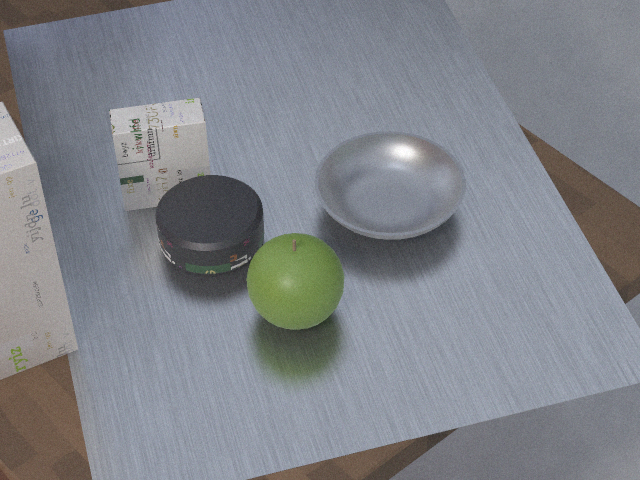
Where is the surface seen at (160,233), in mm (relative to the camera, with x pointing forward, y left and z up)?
(1042, 125, 5)

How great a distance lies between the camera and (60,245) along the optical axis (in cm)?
107.3

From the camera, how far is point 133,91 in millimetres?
1206

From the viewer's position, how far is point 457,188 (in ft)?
3.56

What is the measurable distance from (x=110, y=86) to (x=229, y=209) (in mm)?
232

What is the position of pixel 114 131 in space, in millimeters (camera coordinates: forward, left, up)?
(1040, 160, 85)

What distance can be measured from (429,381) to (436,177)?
206 millimetres

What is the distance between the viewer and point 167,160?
106.8 centimetres

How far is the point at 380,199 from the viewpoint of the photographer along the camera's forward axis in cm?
110.0

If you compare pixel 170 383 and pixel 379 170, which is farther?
pixel 379 170

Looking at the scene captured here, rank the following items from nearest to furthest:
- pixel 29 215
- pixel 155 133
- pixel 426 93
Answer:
pixel 29 215, pixel 155 133, pixel 426 93

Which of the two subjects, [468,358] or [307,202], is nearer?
[468,358]

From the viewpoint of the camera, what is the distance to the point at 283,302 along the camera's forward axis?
0.97 meters

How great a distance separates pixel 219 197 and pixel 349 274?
120mm

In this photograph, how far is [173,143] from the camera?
1.06 meters

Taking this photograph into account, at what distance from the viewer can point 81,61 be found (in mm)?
1237

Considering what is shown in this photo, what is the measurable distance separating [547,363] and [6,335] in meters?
0.39
